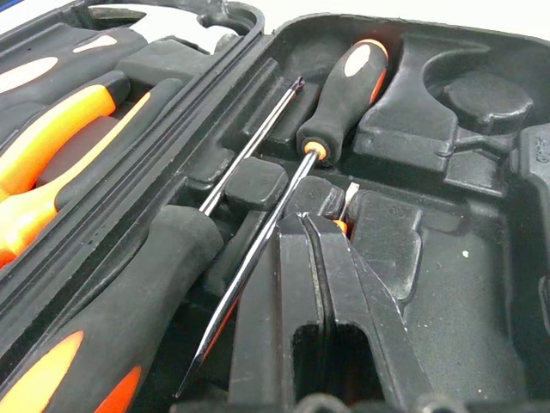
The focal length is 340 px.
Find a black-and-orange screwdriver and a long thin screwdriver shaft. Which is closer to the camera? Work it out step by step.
Black-and-orange screwdriver: at (356, 77), depth ≈ 15.2 cm
Long thin screwdriver shaft: at (229, 298), depth ≈ 9.9 cm
Depths: 9.9 < 15.2
Closer: long thin screwdriver shaft
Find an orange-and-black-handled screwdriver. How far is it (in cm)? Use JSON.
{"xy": [27, 211], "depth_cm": 11.1}
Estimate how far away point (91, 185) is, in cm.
11.2
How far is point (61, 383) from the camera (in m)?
0.070
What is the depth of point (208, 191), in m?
0.124
